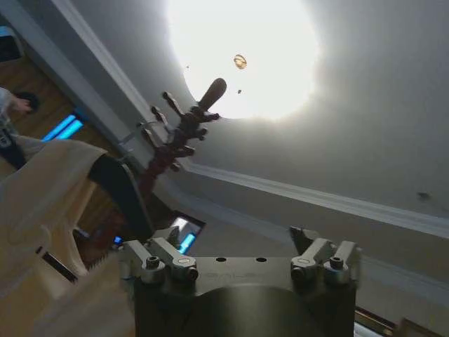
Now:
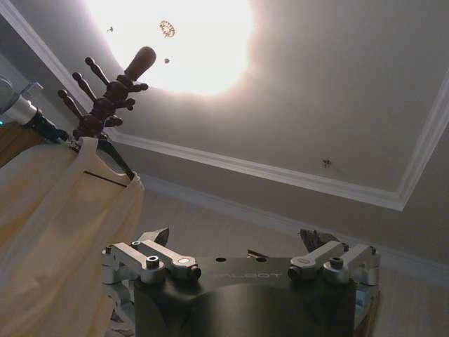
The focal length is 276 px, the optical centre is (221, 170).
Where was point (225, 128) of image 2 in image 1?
[298, 156]
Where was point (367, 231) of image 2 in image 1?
out of view
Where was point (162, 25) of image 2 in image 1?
[235, 59]
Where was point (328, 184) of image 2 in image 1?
[425, 221]
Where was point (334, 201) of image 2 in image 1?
[435, 242]
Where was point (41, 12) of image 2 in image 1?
[131, 59]
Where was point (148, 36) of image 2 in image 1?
[221, 70]
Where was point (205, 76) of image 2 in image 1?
[277, 104]
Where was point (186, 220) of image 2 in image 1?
[256, 252]
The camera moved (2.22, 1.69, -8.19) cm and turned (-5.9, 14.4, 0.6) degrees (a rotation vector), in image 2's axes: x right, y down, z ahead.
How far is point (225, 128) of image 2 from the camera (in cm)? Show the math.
In image 1: (298, 156)
Lens distortion: small
Corrected for the turn = (298, 156) rotated by (5.9, -14.4, -0.6) degrees = (227, 128)
Parallax in x = 227 - 225 = 2 px, too small to triangulate
Depth by eye ~ 295.8 cm
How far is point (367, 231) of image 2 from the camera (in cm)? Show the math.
In image 1: out of view, so can't triangulate
Depth by eye ~ 315.6 cm
